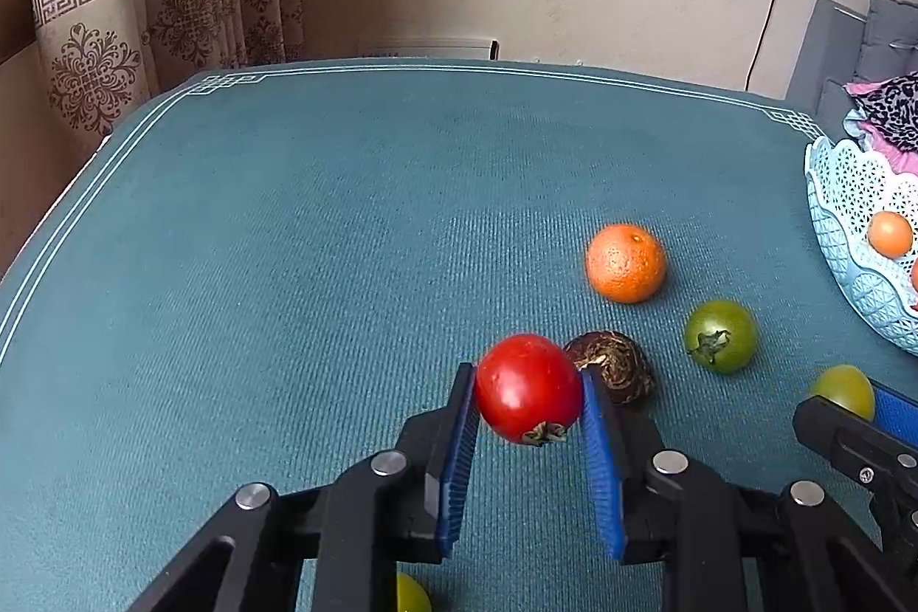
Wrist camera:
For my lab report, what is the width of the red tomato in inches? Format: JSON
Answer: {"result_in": 1.1}
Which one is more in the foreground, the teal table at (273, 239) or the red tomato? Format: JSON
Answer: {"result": "red tomato"}
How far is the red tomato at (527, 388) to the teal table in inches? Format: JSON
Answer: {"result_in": 7.5}
